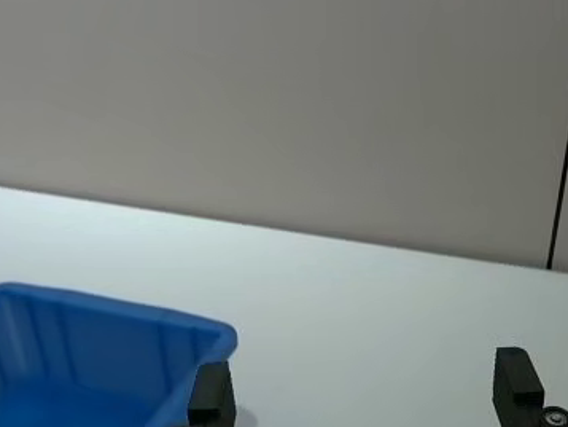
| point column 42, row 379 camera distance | 443mm |
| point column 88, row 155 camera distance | 701mm |
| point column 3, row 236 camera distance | 643mm |
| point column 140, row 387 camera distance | 417mm |
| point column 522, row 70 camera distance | 492mm |
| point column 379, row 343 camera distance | 470mm |
